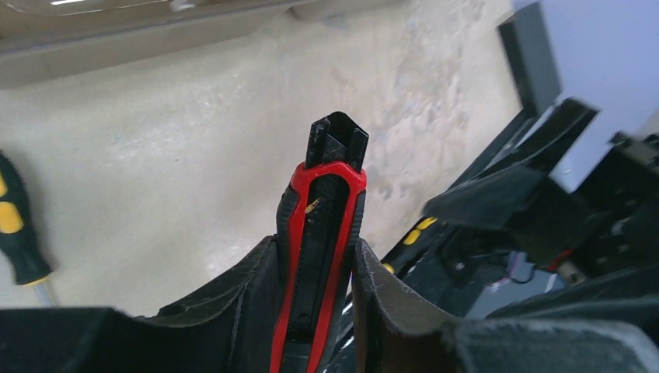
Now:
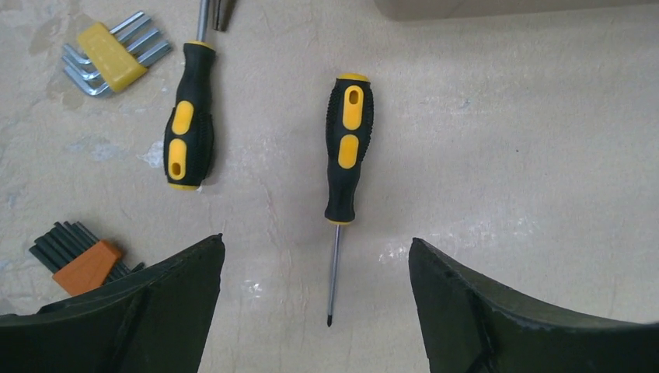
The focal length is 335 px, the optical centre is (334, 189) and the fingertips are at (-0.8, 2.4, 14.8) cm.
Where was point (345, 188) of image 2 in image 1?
[23, 250]
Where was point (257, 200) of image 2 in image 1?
out of view
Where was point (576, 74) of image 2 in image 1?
[191, 95]
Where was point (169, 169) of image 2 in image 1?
out of view
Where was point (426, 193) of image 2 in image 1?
[116, 220]
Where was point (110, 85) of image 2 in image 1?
out of view
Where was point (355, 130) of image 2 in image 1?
[3, 196]
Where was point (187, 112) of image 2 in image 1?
out of view
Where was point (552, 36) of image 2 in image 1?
[161, 74]
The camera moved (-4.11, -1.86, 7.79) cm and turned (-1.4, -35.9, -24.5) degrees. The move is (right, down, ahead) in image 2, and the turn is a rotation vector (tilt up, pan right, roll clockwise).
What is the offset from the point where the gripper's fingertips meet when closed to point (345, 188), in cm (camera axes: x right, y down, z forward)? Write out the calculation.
Match in image 1: (23, 250)
Lens distortion: small
Corrected for the turn = (23, 250) rotated by (1.4, 35.9, 24.5) degrees = (292, 166)
Shift in x = 292 - 345 = -53 px
Pixels from centre = 292 - 334 = -42 px
Depth = (focal length · move right - pixels from centre · move ahead) / shift = (335 · (-4.11) - (-42) · 7.79) / (-53) = (-1376.85 - (-327.18)) / (-53) = -1049.67 / (-53) = 19.8 cm
Right of the camera = (x - centre x) · depth / focal length = (345 - 334) · 19.8 / 335 = 0.7 cm
Down from the camera = (y - centre y) · depth / focal length = (188 - 189) · 19.8 / 335 = -0.1 cm
From the fingertips = (right, down, depth) - fingertips = (0.7, -0.1, 19.8) - (-0.8, 2.4, 14.8) = (1.5, -2.5, 5.0) cm
Between the fingers? no
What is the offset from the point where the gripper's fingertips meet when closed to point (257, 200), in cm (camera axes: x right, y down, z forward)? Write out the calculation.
Match in image 1: out of view, so can't triangulate
Depth by eye ≈ 21.1 cm
Right of the camera = (x - centre x) · depth / focal length = (257 - 334) · 21.1 / 335 = -4.8 cm
Down from the camera = (y - centre y) · depth / focal length = (200 - 189) · 21.1 / 335 = 0.7 cm
From the fingertips = (right, down, depth) - fingertips = (-4.8, 0.7, 21.1) - (-0.8, 2.4, 14.8) = (-4.0, -1.7, 6.3) cm
Between the fingers? no
